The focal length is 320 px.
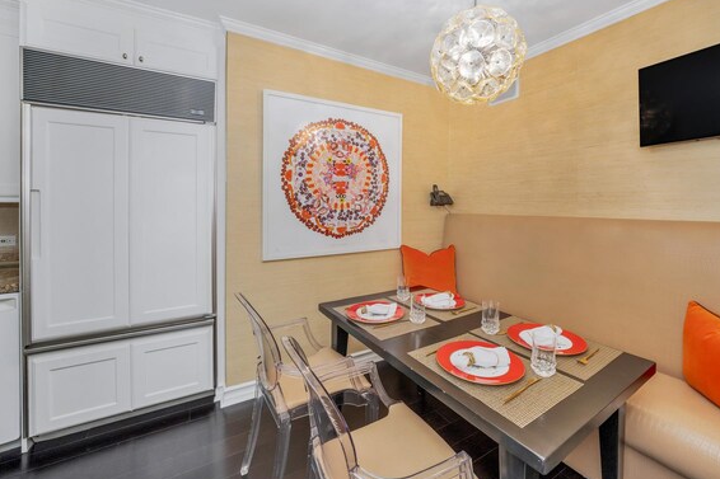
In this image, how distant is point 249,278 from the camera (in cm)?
227

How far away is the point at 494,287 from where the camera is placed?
2.45m

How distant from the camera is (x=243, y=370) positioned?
2280 millimetres

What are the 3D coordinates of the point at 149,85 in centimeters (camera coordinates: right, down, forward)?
(-129, -95, 200)

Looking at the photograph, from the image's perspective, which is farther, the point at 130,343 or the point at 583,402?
the point at 130,343

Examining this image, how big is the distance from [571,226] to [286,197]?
193 cm

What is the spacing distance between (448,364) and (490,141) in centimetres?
217

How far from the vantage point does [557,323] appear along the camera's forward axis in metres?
2.02

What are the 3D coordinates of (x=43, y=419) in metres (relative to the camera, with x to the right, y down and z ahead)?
(-1.74, 0.99, 1.80)

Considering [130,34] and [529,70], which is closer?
[130,34]

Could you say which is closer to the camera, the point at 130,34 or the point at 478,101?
the point at 478,101

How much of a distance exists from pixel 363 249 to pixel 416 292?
26.0 inches

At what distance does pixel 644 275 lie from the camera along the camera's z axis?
1.69m

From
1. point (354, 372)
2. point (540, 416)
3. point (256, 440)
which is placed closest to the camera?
point (540, 416)

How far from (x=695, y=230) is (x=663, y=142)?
0.52m

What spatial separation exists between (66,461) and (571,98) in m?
3.71

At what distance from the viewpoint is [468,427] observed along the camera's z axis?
1943 millimetres

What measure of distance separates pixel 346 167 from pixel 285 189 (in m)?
0.54

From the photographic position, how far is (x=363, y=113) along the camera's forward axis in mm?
2632

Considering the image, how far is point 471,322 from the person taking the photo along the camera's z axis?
165cm

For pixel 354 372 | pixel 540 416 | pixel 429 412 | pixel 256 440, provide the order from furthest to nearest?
pixel 429 412, pixel 256 440, pixel 354 372, pixel 540 416

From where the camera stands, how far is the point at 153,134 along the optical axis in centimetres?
201

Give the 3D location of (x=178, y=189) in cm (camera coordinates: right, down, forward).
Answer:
(-117, -32, 209)
